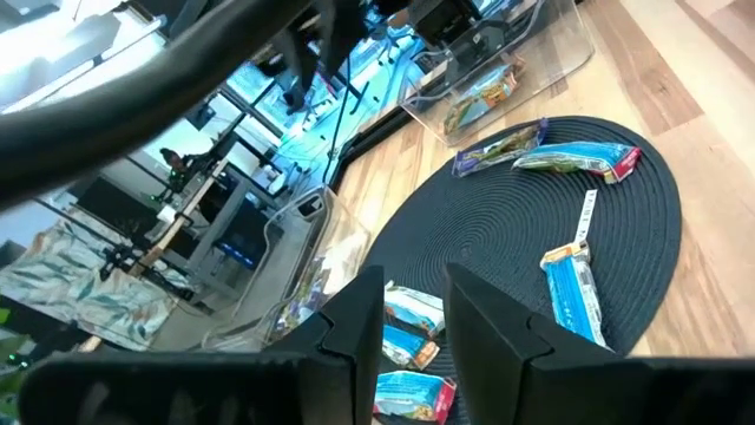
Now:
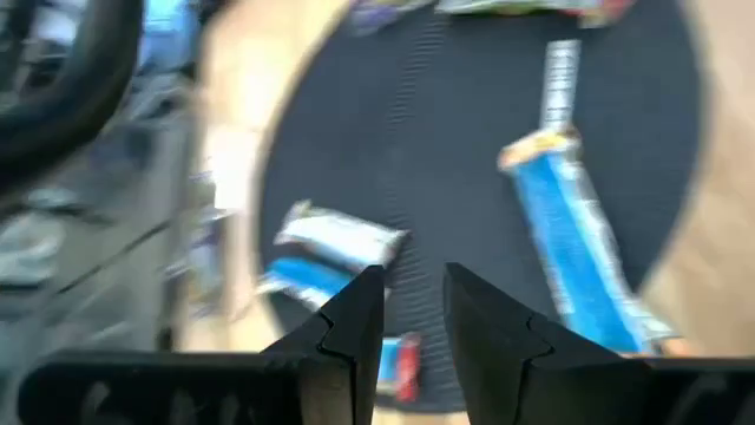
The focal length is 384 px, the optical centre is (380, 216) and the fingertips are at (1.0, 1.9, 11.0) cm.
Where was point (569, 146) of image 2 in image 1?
[581, 253]
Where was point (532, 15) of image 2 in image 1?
[575, 173]
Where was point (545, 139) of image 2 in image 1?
[570, 248]
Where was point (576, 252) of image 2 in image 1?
[575, 318]
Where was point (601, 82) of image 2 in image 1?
[610, 215]
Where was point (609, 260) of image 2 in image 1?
[596, 325]
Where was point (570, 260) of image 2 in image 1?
[570, 324]
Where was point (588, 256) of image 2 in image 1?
[582, 322]
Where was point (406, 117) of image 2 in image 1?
[480, 230]
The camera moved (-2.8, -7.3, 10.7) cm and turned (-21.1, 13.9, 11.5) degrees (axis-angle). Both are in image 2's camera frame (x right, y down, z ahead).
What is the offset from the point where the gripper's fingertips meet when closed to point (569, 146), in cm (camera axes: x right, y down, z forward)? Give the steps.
Same point in image 1: (581, 253)
Lens distortion: small
With the camera's turn undone = (581, 253) rotated by (21.1, -13.9, -11.5) degrees = (469, 81)
Disparity in x = 469 - 569 = -100 px
Pixels from centre = 469 - 380 = 89 px
Depth = (focal length * move right - pixels from centre * move ahead) / disparity = (384 * (-2.8) - 89 * 10.7) / (-100) = (-1075.2 - 952.3) / (-100) = -2027.5 / (-100) = 20.3 cm
Right of the camera = (x - centre x) * depth / focal length = (569 - 380) * 20.3 / 384 = 10.0 cm
Down from the camera = (y - centre y) * depth / focal length = (146 - 216) * 20.3 / 384 = -3.7 cm
From the fingertips = (right, down, depth) - fingertips = (10.0, -3.7, 20.3) - (1.0, 1.9, 11.0) = (9.0, -5.6, 9.3) cm
Between the fingers? no
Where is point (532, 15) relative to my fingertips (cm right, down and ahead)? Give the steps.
Same point in image 1: (575, 173)
Lens distortion: small
With the camera's turn undone = (575, 173) rotated by (21.1, -13.9, -11.5) degrees = (459, -5)
Disparity in x = 459 - 532 = -73 px
Pixels from centre = 459 - 380 = 79 px
Depth = (focal length * move right - pixels from centre * move ahead) / disparity = (384 * (-2.8) - 79 * 10.7) / (-73) = (-1075.2 - 845.3) / (-73) = -1920.5 / (-73) = 26.3 cm
Right of the camera ≈ 10.5 cm
Down from the camera ≈ -13.9 cm
From the fingertips = (right, down, depth) - fingertips = (10.5, -13.9, 26.3) - (1.0, 1.9, 11.0) = (9.5, -15.8, 15.3) cm
Between the fingers? no
